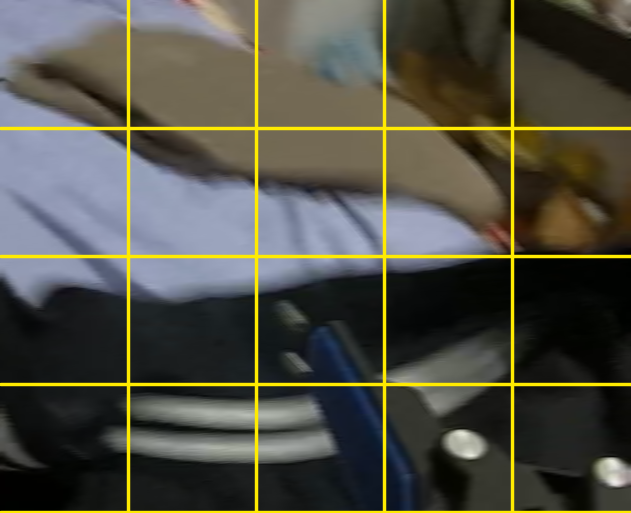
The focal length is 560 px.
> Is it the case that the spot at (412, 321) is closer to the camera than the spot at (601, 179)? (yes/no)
yes
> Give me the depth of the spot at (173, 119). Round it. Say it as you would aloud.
forty-six centimetres
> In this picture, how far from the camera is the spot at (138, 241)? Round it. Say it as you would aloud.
thirty-five centimetres
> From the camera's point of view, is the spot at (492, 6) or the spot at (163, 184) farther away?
the spot at (492, 6)
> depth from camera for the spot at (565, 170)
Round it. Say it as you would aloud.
one hundred eighty-four centimetres
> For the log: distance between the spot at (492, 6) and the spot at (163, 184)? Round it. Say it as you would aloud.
two hundred nine centimetres
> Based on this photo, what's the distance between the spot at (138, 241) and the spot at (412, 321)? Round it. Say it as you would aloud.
eighteen centimetres
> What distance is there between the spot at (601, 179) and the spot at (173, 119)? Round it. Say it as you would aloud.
one hundred eighty-six centimetres
